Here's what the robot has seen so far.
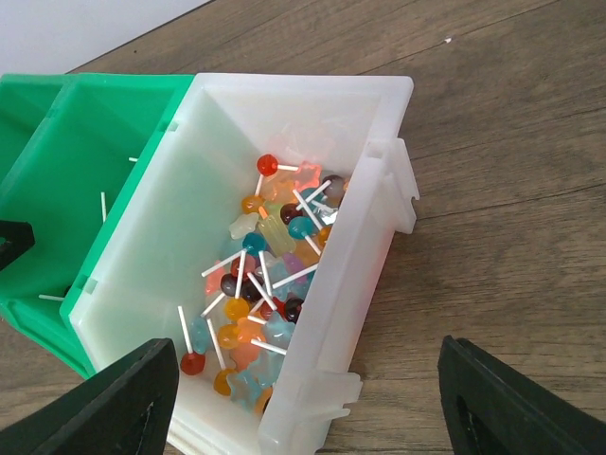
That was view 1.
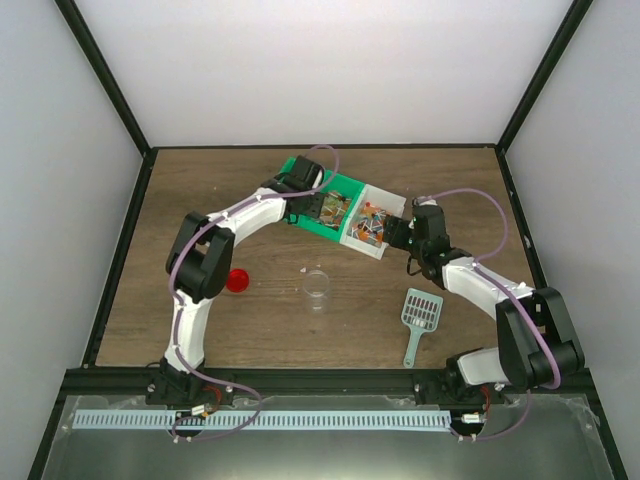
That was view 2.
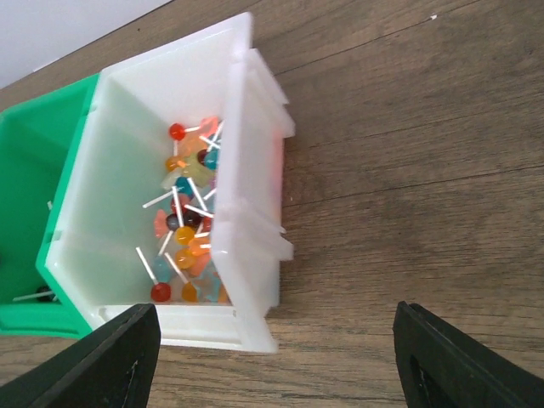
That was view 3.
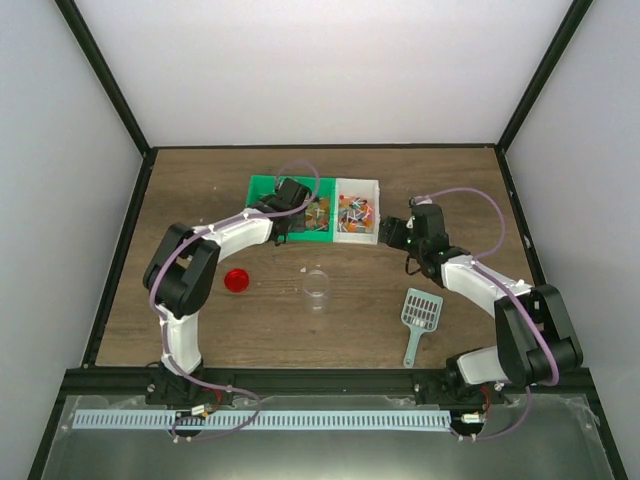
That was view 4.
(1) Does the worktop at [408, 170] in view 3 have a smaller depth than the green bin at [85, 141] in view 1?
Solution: yes
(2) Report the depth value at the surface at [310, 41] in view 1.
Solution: about 297 millimetres
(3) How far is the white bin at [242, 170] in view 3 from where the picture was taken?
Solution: about 163 millimetres
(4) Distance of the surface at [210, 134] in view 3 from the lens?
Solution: about 255 millimetres
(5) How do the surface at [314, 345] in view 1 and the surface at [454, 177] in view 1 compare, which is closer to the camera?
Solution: the surface at [314, 345] in view 1
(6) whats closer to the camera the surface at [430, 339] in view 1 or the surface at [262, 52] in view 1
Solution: the surface at [430, 339] in view 1
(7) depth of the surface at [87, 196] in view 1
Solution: about 276 millimetres
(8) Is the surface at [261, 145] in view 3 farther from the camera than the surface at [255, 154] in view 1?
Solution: no
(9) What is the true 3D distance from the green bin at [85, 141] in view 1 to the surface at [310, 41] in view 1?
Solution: about 189 millimetres
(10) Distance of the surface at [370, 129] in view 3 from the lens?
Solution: about 217 millimetres
